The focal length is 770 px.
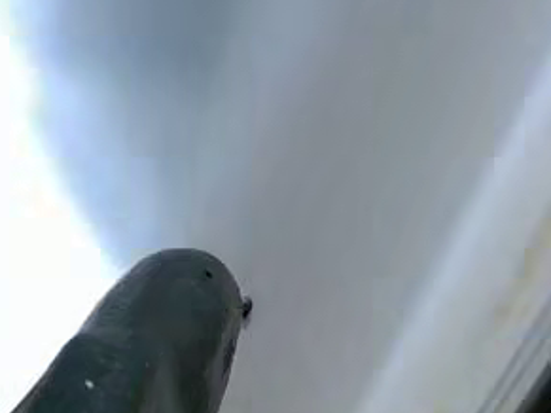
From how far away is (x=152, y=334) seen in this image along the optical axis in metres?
0.077

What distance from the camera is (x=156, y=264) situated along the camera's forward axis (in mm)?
93

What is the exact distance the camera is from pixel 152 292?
0.280 feet

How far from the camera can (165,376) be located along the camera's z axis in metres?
0.074
